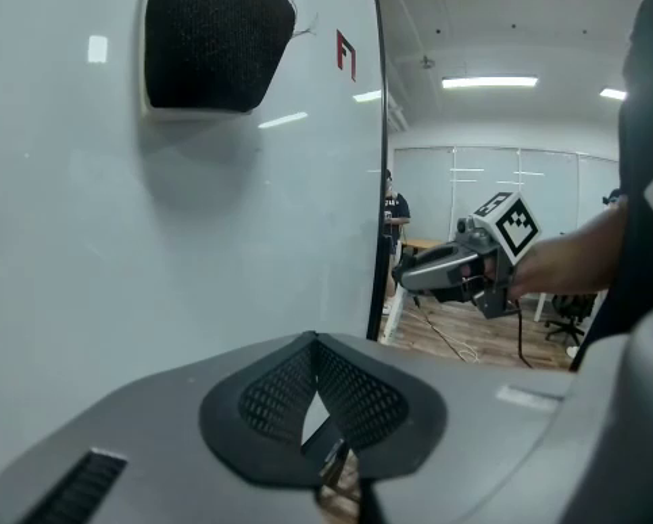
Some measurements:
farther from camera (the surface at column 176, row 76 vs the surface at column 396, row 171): the surface at column 396, row 171
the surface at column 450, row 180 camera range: 303.4 cm
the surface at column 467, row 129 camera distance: 268.9 cm
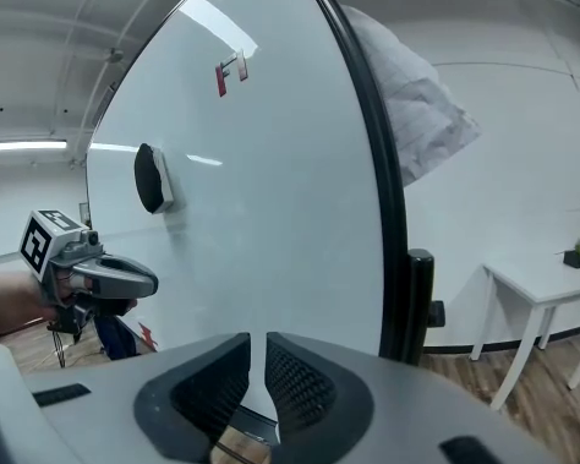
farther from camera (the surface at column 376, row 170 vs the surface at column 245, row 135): the surface at column 245, row 135
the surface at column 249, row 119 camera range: 19.6 cm
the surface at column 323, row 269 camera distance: 18.6 cm
